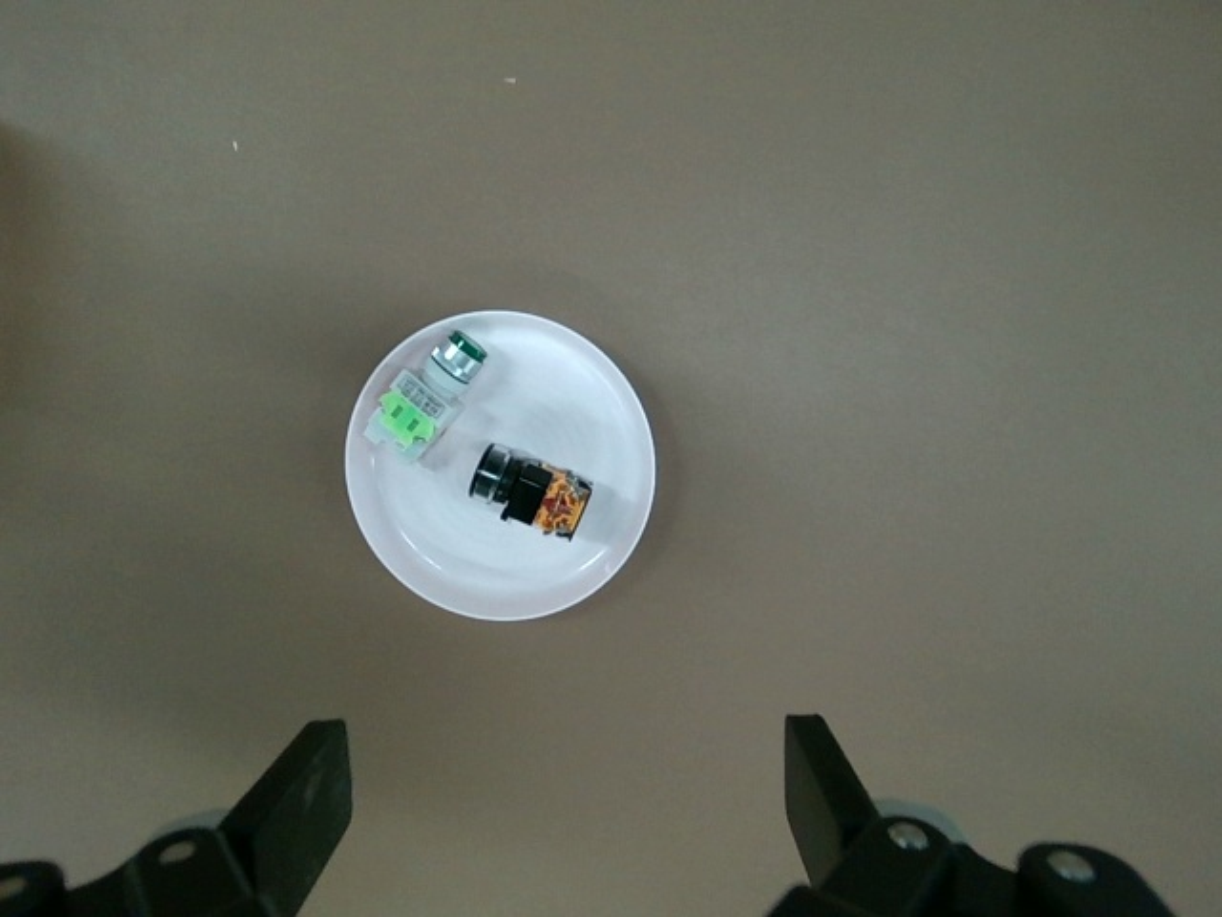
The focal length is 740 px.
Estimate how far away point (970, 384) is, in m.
0.43
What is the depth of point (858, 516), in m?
0.44
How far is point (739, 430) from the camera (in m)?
0.44
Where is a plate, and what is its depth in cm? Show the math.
Position in the image: (548, 396)
Edge pixels: (346, 466), (653, 466)
Apparent size = 653 - 346 = 307 px
Real size ≈ 18.4 cm
Depth = focal length × real size / apparent size = 740 × 18.4 / 307 = 44.4 cm
